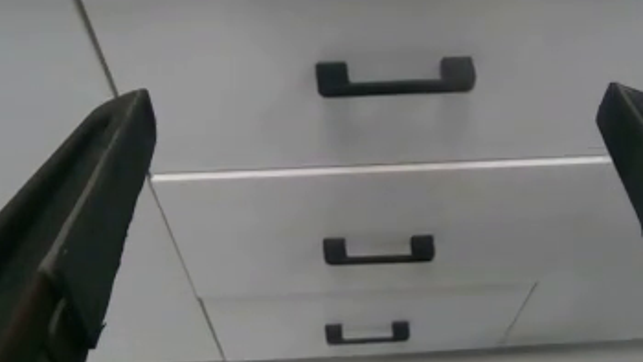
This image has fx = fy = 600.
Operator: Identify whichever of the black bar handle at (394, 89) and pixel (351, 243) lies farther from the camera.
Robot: Pixel (351, 243)
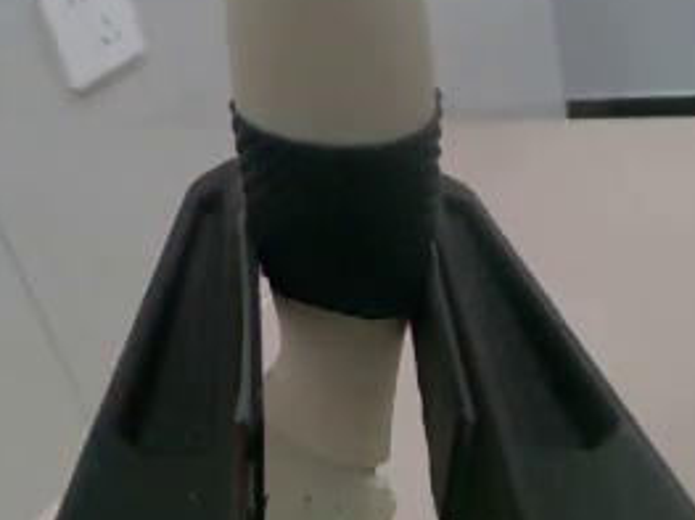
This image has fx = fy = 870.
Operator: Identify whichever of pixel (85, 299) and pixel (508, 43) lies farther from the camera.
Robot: Pixel (508, 43)
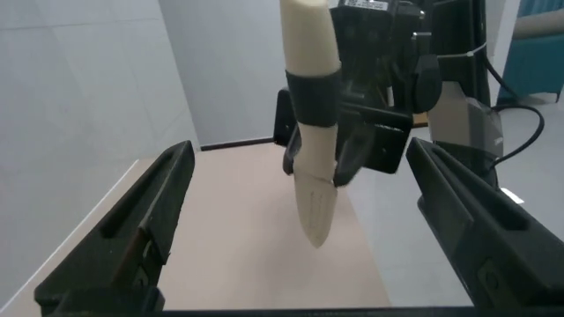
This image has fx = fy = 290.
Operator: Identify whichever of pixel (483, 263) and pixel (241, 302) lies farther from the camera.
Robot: Pixel (241, 302)
